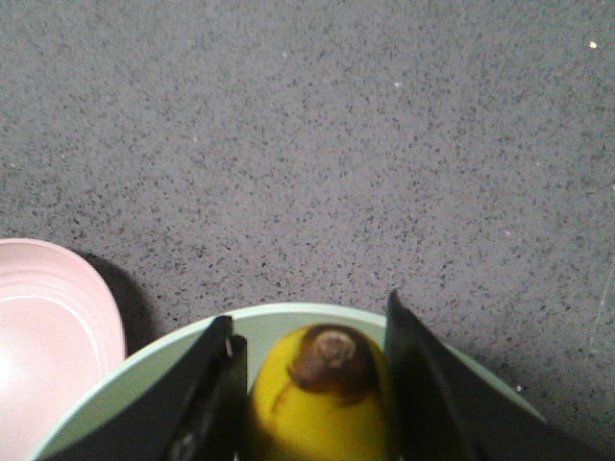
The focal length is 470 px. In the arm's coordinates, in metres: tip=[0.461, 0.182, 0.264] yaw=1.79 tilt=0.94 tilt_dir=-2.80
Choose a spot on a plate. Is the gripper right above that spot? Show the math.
Plate: at (61, 324)
Spot straight below the gripper: (316, 349)
Gap right in the image ≈ -0.175 m
Gap up in the image ≈ 0.066 m
Image right, in the arm's axes = (cos(yaw), sin(yaw)) = (cos(1.79), sin(1.79)) = (-0.217, 0.976)
Image up, in the arm's axes = (-sin(yaw), cos(yaw)) = (-0.976, -0.217)
Move = gap right × image right + gap up × image up = -0.175 × (-0.217, 0.976) + 0.066 × (-0.976, -0.217) = (-0.026, -0.185) m
Goal = tip + move = (0.461, 0.182) + (-0.026, -0.185) = (0.435, -0.003) m
Distance to move = √((-0.026)² + (-0.185)²) = 0.187 m
Lined up (within 0.02 m)? 0.187 ≥ 0.02, so no
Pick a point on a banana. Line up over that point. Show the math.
Banana: at (321, 399)
Spot straight below the gripper: (316, 349)
Gap right in the image ≈ 0.004 m
Gap up in the image ≈ -0.017 m
Image right, in the arm's axes = (cos(yaw), sin(yaw)) = (cos(1.79), sin(1.79)) = (-0.217, 0.976)
Image up, in the arm's axes = (-sin(yaw), cos(yaw)) = (-0.976, -0.217)
Move = gap right × image right + gap up × image up = 0.004 × (-0.217, 0.976) + (-0.017) × (-0.976, -0.217) = (0.016, 0.008) m
Goal = tip + move = (0.461, 0.182) + (0.016, 0.008) = (0.477, 0.190) m
Distance to move = √(0.016² + 0.008²) = 0.018 m
Lined up already (within 0.02 m)? 0.018 < 0.02, so yes
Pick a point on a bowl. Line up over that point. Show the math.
Bowl: at (265, 322)
Spot straight below the gripper: (316, 349)
Gap right in the image ≈ -0.026 m
Gap up in the image ≈ 0.023 m
Image right, in the arm's axes = (cos(yaw), sin(yaw)) = (cos(1.79), sin(1.79)) = (-0.217, 0.976)
Image up, in the arm's axes = (-sin(yaw), cos(yaw)) = (-0.976, -0.217)
Move = gap right × image right + gap up × image up = -0.026 × (-0.217, 0.976) + 0.023 × (-0.976, -0.217) = (-0.017, -0.030) m
Goal = tip + move = (0.461, 0.182) + (-0.017, -0.030) = (0.444, 0.152) m
Distance to move = √((-0.017)² + (-0.030)²) = 0.034 m
Lined up already (within 0.02 m)? 0.034 ≥ 0.02, so no
